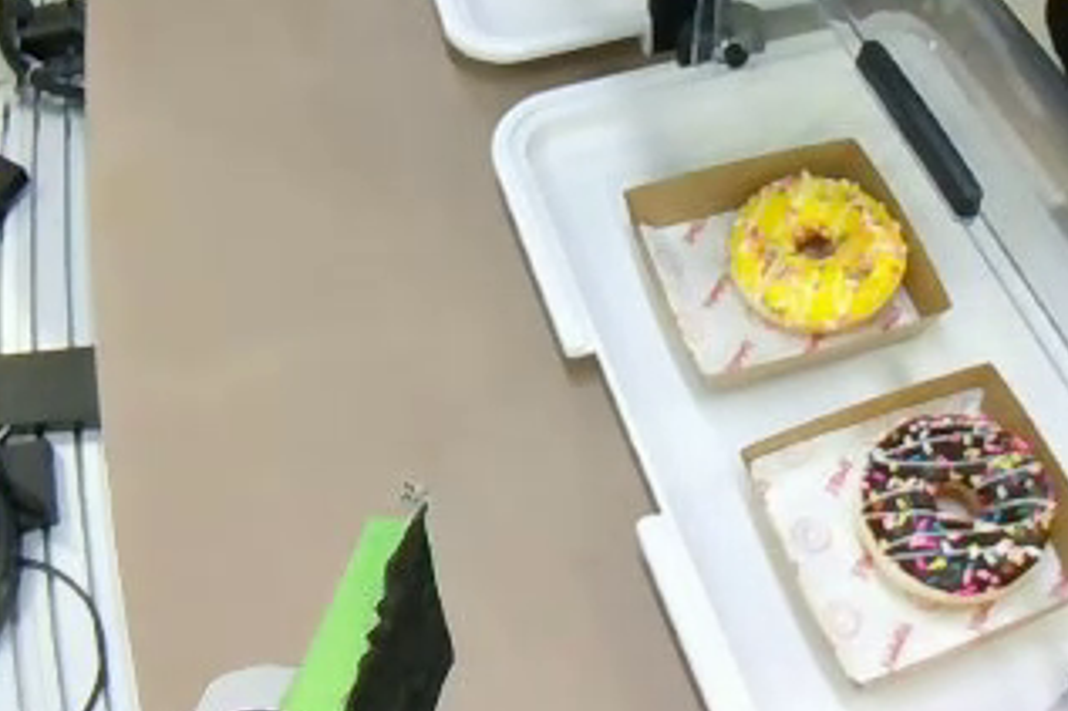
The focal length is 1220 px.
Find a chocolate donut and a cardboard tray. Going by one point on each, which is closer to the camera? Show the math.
Chocolate donut: pixel (961, 459), depth ≈ 55.8 cm
Cardboard tray: pixel (715, 190), depth ≈ 68.3 cm
Comparison: 55.8 < 68.3
Closer to the camera: chocolate donut
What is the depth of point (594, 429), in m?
0.61
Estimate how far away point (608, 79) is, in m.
0.72
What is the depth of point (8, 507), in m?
0.68
